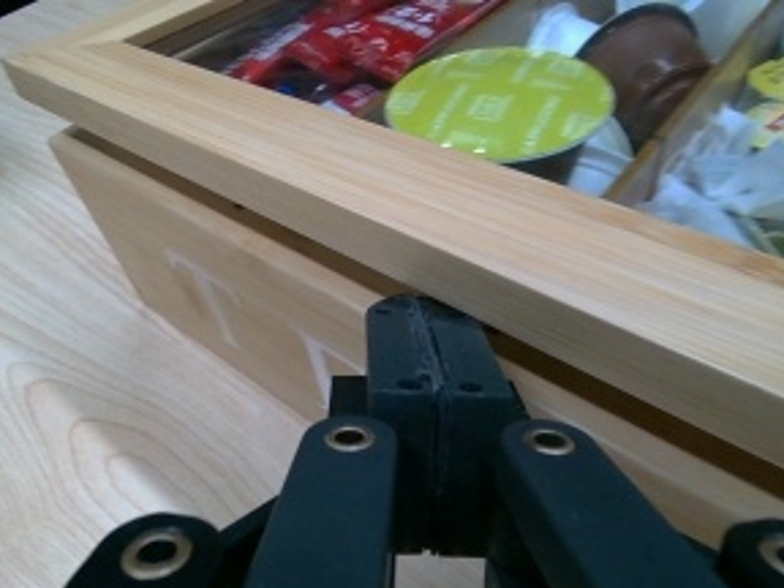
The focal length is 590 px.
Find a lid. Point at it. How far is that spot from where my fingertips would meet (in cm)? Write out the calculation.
Where the fingertips would meet: pixel (413, 361), depth ~ 11.2 cm
Lid: pixel (504, 102), depth ~ 13.7 cm
Ahead = object depth - fingertip depth = 13.7 - 11.2 = 2.5 cm
Right of the fingertips ~ 2.3 cm
Down from the fingertips ~ -5.9 cm
Distance = sqrt(ahead**2 + right**2 + down**2) = sqrt(2.5**2 + 2.3**2 + (-5.9)**2) = 6.8 cm
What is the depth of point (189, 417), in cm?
19.4
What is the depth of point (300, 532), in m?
0.057
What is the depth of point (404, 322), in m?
0.092
